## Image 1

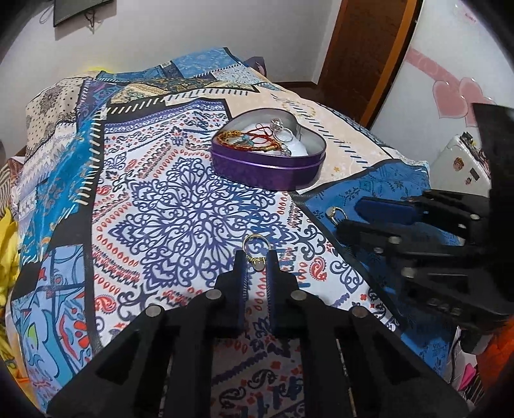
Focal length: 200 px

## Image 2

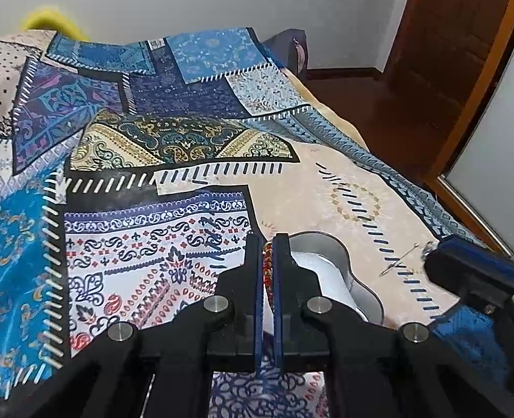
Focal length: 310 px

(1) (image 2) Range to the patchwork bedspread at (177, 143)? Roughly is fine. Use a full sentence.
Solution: The estimated depth of the patchwork bedspread at (177, 143) from the camera is 30 cm.
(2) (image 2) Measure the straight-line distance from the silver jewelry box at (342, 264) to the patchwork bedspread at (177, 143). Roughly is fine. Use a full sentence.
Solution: The Euclidean distance from the silver jewelry box at (342, 264) to the patchwork bedspread at (177, 143) measures 20 cm.
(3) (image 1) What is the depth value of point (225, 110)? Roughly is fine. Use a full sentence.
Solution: The distance between the lens and point (225, 110) is 25 cm.
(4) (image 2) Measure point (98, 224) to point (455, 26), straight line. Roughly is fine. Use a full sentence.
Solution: The distance separating point (98, 224) and point (455, 26) is roughly 196 cm.
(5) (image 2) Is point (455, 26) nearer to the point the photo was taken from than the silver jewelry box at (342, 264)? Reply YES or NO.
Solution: NO
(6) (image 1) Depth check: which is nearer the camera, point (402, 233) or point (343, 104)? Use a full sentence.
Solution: The nearer to the camera, of point (402, 233) and point (343, 104), is point (402, 233).
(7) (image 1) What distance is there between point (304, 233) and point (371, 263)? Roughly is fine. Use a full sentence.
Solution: Measured point to point, point (304, 233) and point (371, 263) are 6 cm apart.
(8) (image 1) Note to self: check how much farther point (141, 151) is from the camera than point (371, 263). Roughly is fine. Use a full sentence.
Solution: The distance from the camera to point (141, 151) minus the distance to point (371, 263) comes out to 5 cm.
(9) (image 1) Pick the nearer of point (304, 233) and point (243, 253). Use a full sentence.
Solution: Point (304, 233) and point (243, 253) differ in depth, and the closer of them is point (243, 253).
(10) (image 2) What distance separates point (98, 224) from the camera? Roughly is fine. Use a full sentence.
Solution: The picture puts point (98, 224) at a depth of 24 cm.
